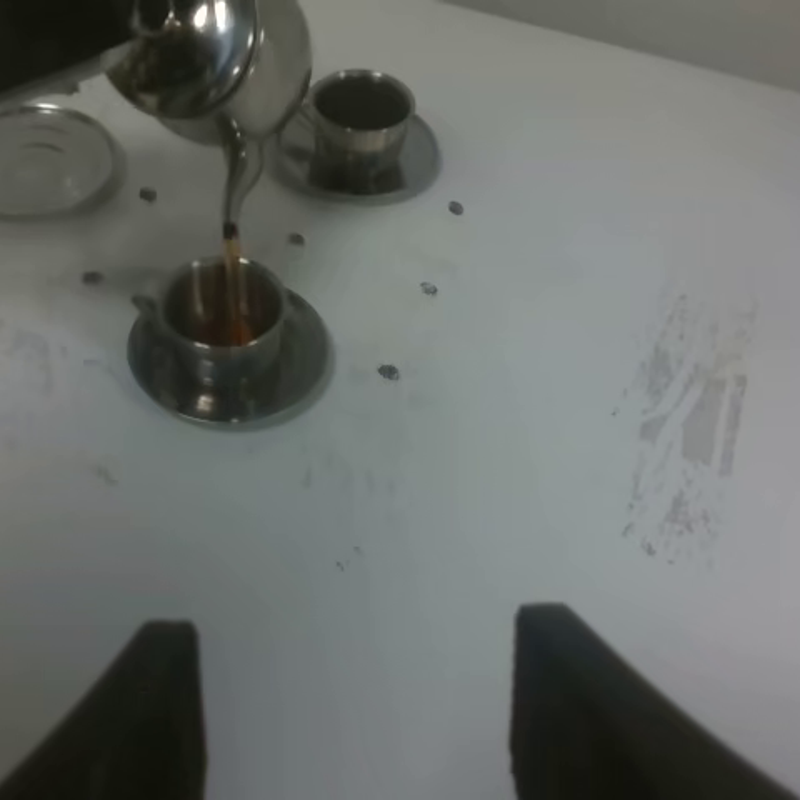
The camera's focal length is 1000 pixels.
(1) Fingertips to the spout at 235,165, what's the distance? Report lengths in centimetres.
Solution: ~31.5 cm
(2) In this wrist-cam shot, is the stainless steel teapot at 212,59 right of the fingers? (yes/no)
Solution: No
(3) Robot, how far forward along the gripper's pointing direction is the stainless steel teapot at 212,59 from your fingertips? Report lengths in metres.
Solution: ~0.282 m
